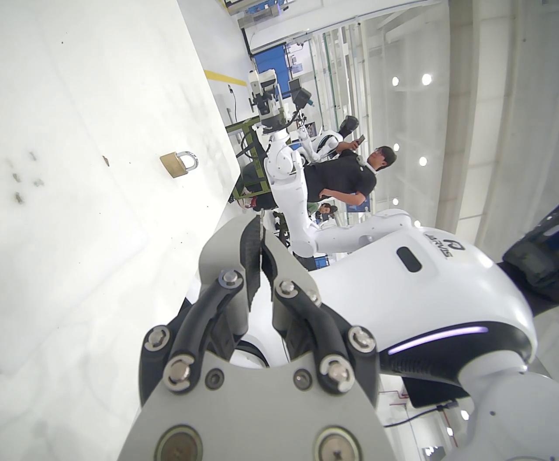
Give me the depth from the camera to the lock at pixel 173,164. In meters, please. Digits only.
0.38
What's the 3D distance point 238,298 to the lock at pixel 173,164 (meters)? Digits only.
0.37
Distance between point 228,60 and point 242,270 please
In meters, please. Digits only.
4.26
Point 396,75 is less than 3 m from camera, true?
no
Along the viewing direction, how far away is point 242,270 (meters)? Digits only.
0.10
